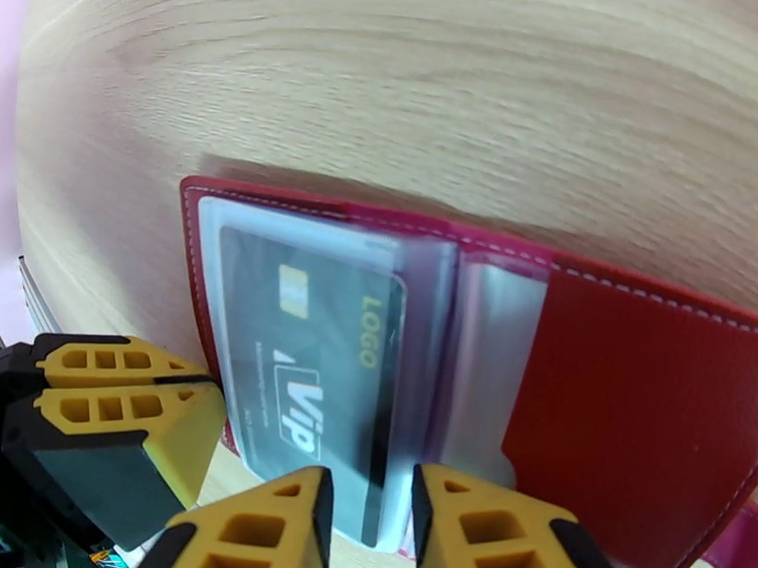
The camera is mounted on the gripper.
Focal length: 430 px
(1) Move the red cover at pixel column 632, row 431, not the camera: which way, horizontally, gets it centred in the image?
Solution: left
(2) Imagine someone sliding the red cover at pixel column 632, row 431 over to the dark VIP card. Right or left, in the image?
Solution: left
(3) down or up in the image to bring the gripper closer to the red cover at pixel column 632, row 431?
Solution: up
